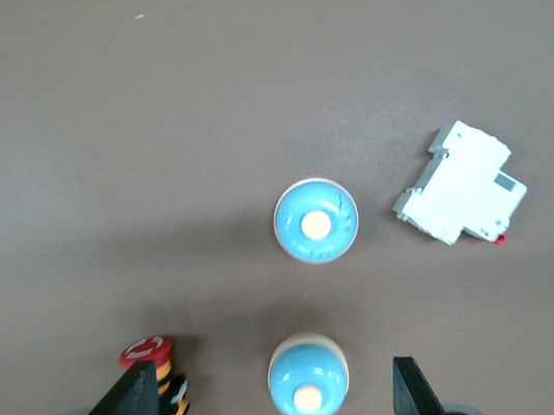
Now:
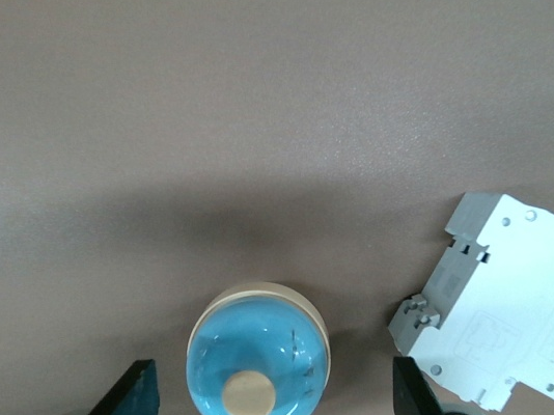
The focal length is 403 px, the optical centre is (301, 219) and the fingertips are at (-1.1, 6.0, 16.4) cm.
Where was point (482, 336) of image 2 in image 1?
[445, 200]
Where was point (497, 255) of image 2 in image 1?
[454, 154]
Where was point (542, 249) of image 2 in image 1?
[478, 152]
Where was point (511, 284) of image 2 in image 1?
[461, 171]
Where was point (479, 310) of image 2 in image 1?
[443, 185]
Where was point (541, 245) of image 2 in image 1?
[477, 149]
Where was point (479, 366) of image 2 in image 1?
[443, 216]
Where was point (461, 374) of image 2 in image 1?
[433, 220]
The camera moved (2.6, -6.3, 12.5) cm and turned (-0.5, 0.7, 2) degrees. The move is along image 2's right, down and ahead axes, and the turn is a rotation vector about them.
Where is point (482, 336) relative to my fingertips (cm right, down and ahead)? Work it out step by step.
Match in image 1: (445, 200)
Lens distortion: small
With the camera's turn undone = (445, 200) rotated by (0.5, -0.7, -2) degrees = (439, 192)
Disparity in y = 192 - 336 = -144 px
Pixels from centre = 192 - 219 = -27 px
Depth = (focal length * move down - pixels from centre * move ahead) / disparity = (403 * (-6.3) - (-27) * 12.5) / (-144) = (-2538.9 - (-337.5)) / (-144) = -2201.4 / (-144) = 15.3 cm
Right of the camera = (x - centre x) * depth / focal length = (482 - 301) * 15.3 / 403 = 6.9 cm
Down from the camera = (y - centre y) * depth / focal length = (336 - 219) * 15.3 / 403 = 4.4 cm
From the fingertips = (right, down, depth) - fingertips = (6.9, 4.4, 15.3) - (-1.1, 6.0, 16.4) = (8.0, -1.6, -1.1) cm
Is that point where the fingertips would close? no
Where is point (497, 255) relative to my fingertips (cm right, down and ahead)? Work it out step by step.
Match in image 1: (454, 154)
Lens distortion: small
With the camera's turn undone = (454, 154) rotated by (0.5, -0.7, -2) degrees = (446, 145)
Disparity in y = 145 - 255 = -110 px
Pixels from centre = 145 - 219 = -74 px
Depth = (focal length * move down - pixels from centre * move ahead) / disparity = (403 * (-6.3) - (-74) * 12.5) / (-110) = (-2538.9 - (-925)) / (-110) = -1613.9 / (-110) = 14.7 cm
Right of the camera = (x - centre x) * depth / focal length = (497 - 301) * 14.7 / 403 = 7.1 cm
Down from the camera = (y - centre y) * depth / focal length = (255 - 219) * 14.7 / 403 = 1.3 cm
From the fingertips = (right, down, depth) - fingertips = (7.1, 1.3, 14.7) - (-1.1, 6.0, 16.4) = (8.2, -4.7, -1.7) cm
Is that point where the fingertips would close? no
